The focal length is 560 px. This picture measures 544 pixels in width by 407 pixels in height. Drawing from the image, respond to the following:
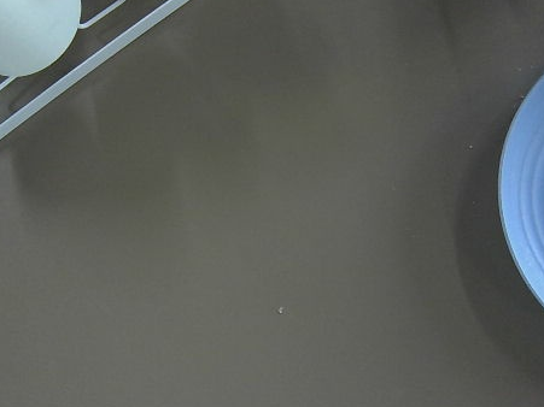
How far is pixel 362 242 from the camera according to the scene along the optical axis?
1.267 feet

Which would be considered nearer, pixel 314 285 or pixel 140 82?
pixel 314 285

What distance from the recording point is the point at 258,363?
15.03 inches

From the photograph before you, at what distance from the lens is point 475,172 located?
1.267ft

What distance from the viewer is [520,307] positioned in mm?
373

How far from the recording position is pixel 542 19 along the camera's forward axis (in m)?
0.40

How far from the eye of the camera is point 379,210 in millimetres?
388

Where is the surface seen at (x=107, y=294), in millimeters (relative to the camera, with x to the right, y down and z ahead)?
(-117, 65, 396)

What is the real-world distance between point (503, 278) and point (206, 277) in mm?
201

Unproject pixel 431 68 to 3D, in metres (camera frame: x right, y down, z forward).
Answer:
(0.111, -0.095, 0.397)

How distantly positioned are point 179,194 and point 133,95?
0.268 ft

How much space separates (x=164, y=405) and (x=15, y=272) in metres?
0.15

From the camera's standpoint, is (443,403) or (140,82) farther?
(140,82)

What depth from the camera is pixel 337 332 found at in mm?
380

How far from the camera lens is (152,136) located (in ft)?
1.34

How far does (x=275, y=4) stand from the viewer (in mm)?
412

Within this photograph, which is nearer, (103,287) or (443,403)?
(443,403)

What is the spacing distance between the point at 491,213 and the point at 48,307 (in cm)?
31.7

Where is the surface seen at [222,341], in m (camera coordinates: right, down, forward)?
(-0.034, 0.096, 0.386)

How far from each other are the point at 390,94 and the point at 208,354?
22.2cm

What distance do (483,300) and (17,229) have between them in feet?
1.09
